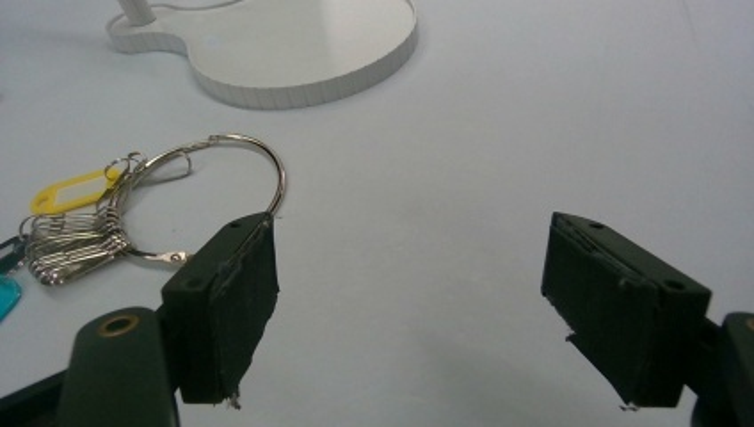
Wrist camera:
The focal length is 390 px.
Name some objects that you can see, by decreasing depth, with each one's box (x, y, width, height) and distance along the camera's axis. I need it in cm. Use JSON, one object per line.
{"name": "white lamp base", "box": [107, 0, 311, 110], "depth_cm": 26.6}
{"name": "yellow key tag", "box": [30, 167, 91, 48], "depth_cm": 20.9}

